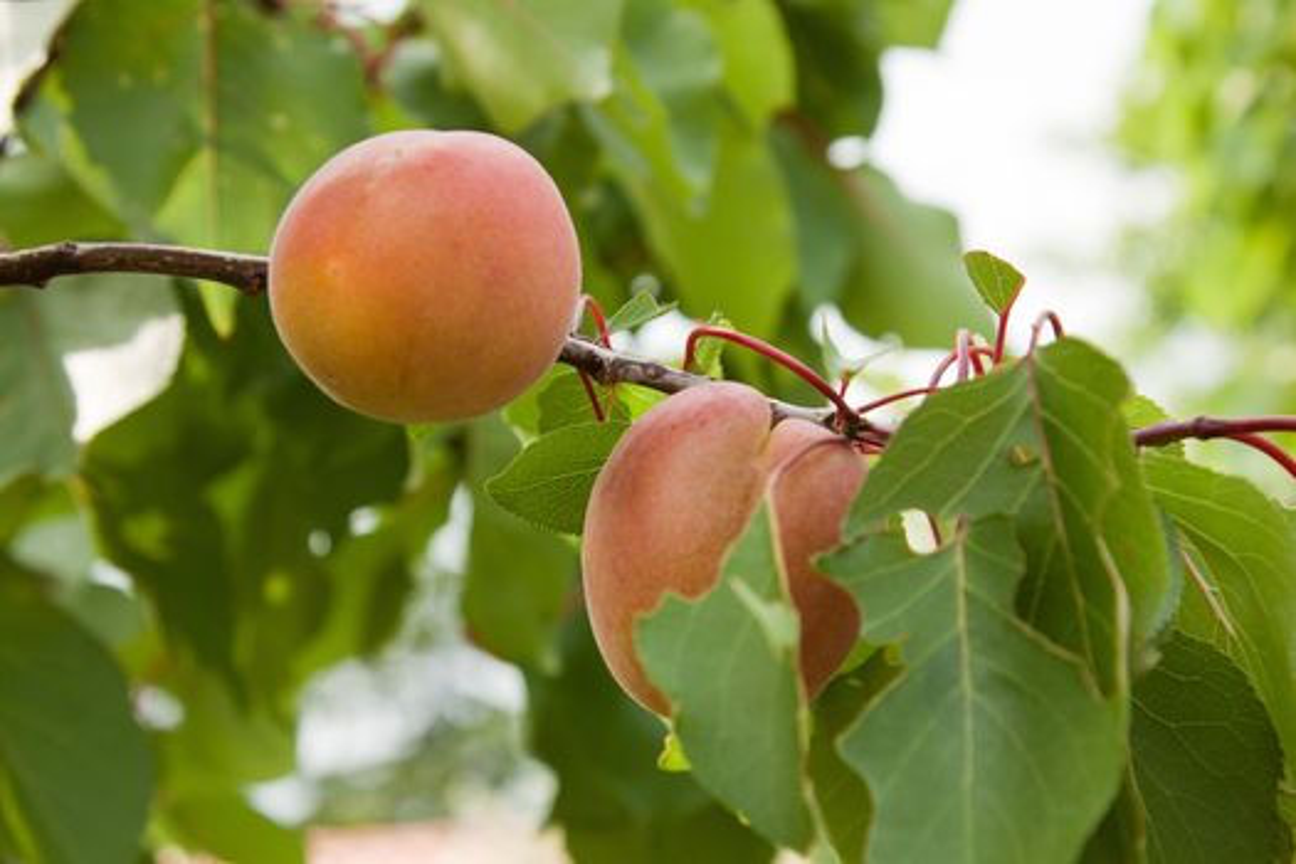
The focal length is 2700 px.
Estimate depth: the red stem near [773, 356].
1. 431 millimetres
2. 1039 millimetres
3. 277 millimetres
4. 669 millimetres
1
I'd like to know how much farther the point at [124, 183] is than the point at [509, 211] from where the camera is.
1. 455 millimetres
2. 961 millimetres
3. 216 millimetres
3
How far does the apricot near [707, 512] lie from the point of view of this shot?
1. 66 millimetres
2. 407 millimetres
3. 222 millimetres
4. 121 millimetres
2
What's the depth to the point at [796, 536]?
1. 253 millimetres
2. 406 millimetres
2
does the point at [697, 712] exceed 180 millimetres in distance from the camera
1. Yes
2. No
1
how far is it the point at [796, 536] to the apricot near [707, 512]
14 millimetres.
